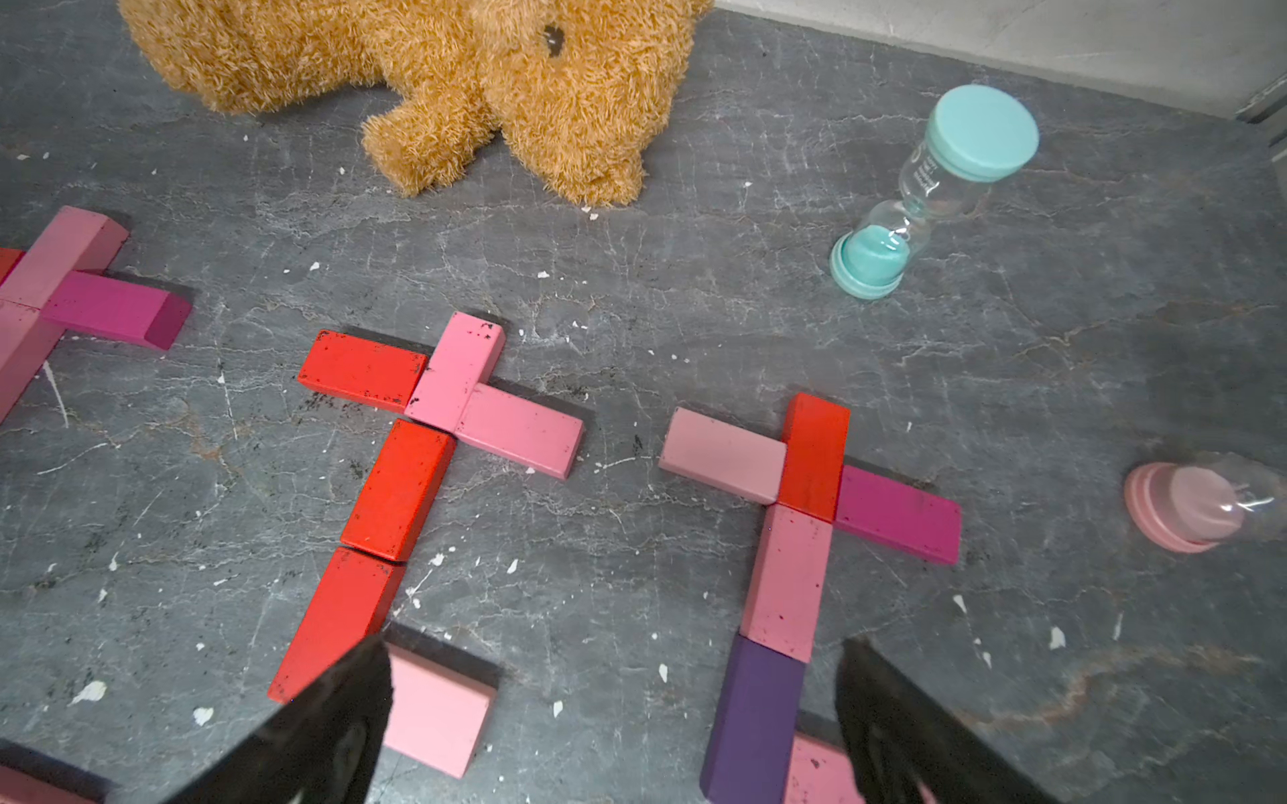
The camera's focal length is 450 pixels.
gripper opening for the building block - 3.3 cm
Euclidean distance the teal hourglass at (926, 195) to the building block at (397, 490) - 28.8 cm
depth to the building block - 21.8 cm
